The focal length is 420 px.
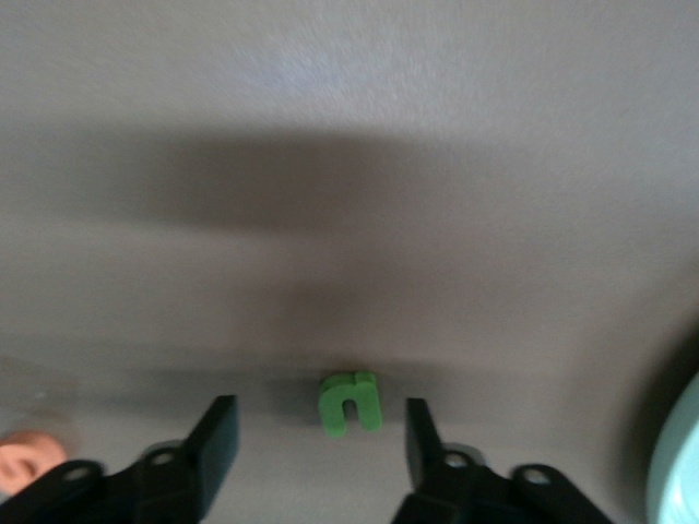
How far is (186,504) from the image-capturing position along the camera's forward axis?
8.9cm

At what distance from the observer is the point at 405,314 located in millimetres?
159

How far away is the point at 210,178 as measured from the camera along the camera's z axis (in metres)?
0.14

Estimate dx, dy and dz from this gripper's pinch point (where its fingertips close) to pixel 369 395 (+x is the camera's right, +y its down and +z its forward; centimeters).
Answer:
(1.7, -0.9, -0.3)

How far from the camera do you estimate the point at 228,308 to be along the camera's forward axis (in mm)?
155

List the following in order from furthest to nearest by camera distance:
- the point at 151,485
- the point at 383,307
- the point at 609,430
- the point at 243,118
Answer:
the point at 609,430, the point at 383,307, the point at 243,118, the point at 151,485

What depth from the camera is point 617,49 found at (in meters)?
0.14

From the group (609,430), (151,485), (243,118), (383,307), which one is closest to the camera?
(151,485)

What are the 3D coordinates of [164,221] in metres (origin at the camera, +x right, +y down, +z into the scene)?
(-0.064, -0.015, 0.144)

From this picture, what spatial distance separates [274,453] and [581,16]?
19.3 cm

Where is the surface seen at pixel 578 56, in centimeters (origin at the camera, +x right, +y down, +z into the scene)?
(7.3, -6.7, 13.5)

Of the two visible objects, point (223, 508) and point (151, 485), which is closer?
point (151, 485)

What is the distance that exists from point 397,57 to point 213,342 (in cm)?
11.9

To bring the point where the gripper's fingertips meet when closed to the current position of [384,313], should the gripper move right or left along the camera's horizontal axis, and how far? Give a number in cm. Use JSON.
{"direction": "right", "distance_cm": 2.3}

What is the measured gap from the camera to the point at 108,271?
149 mm

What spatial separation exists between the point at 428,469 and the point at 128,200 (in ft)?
0.41

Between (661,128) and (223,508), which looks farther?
(223,508)

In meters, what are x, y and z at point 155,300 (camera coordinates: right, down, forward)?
(-0.071, 0.013, 0.153)

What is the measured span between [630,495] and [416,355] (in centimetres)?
12.4

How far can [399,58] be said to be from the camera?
133 mm

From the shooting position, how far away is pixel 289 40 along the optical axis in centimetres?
13.0

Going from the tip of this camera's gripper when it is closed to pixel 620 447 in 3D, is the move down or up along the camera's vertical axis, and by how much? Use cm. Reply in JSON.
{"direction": "down", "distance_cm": 2.0}

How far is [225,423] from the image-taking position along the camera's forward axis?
0.466 ft

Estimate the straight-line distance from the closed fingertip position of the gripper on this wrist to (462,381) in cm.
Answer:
5.7

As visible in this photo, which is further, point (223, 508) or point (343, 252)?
point (223, 508)

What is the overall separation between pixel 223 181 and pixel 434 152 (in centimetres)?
7.1

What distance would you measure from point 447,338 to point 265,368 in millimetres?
71
